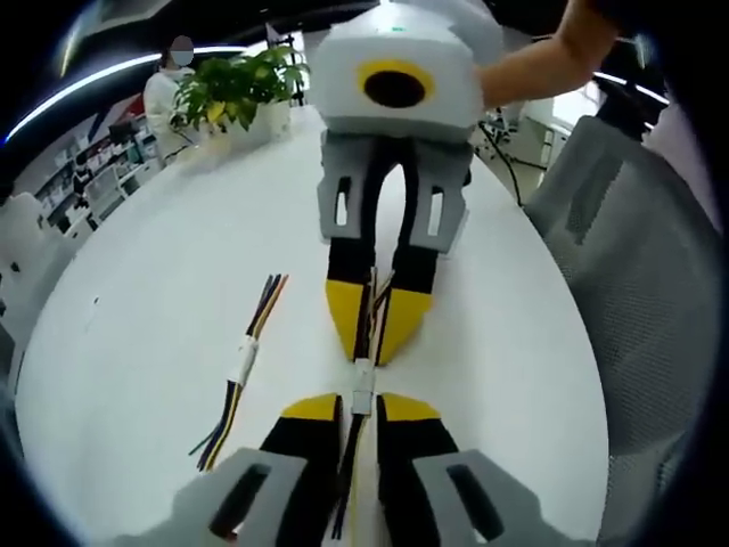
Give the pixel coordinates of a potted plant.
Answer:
(242,89)

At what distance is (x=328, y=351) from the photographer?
0.15m

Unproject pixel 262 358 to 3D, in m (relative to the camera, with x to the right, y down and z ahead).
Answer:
(-0.065, 0.049, 0.144)

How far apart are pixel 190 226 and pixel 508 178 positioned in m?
2.84

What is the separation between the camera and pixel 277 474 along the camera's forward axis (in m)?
0.04

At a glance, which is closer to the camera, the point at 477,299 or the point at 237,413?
the point at 237,413

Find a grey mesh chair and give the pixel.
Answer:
(638, 262)

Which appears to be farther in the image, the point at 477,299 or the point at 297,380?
the point at 477,299

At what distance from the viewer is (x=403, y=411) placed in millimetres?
86

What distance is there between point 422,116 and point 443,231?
5.9 centimetres

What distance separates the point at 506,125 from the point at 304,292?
3.55 meters

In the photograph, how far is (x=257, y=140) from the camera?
0.52 m

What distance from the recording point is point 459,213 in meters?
0.12

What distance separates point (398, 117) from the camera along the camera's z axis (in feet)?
0.28

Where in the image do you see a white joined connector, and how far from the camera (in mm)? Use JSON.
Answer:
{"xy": [244, 360], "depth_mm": 135}

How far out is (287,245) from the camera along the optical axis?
8.71 inches

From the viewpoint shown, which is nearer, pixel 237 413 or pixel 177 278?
pixel 237 413

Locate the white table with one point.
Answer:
(125, 342)

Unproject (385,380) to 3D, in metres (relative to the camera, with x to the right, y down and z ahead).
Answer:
(0.014, 0.056, 0.131)

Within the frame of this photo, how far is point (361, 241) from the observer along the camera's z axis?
123 mm

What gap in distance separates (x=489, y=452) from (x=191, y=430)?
181 mm
